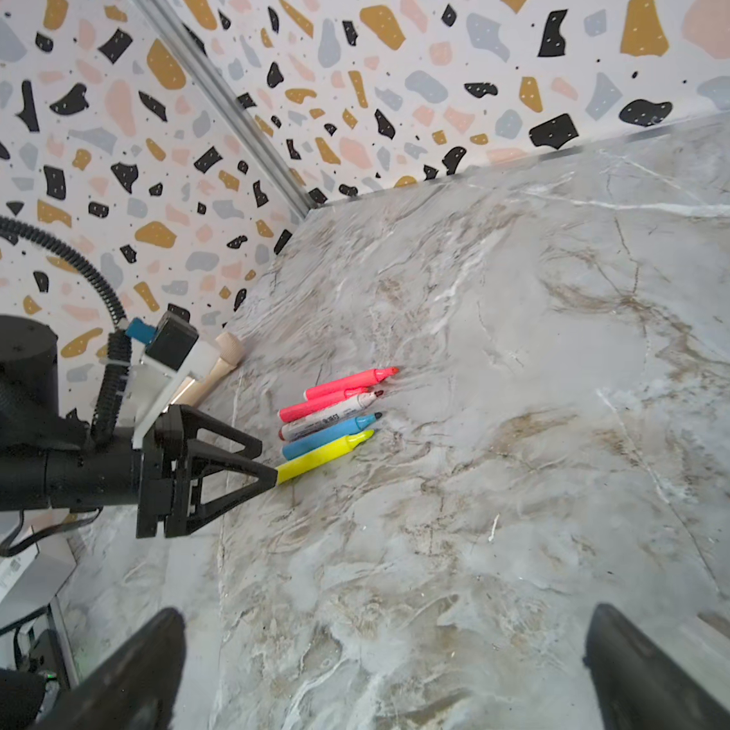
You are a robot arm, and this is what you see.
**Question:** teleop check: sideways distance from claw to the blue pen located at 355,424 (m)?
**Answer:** 0.033 meters to the left.

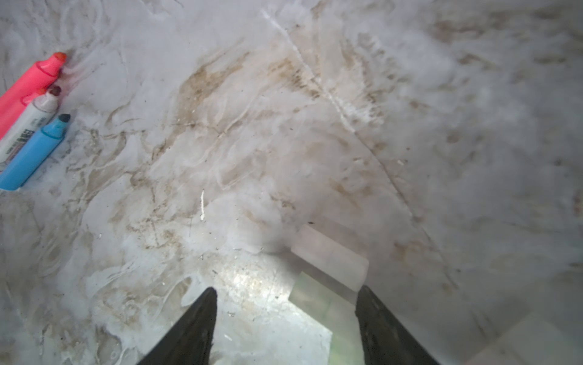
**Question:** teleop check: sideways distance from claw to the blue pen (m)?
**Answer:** 0.212 meters to the left.

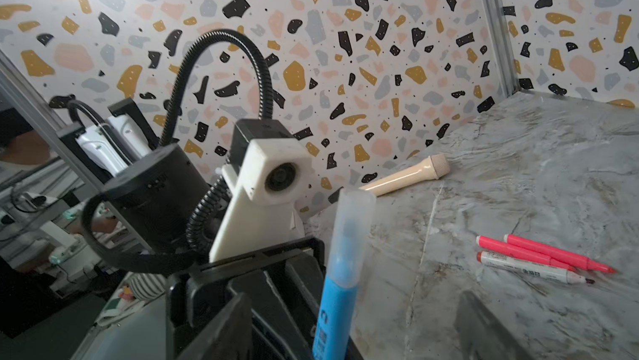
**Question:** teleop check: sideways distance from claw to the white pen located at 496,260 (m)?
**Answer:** 0.193 meters to the right.

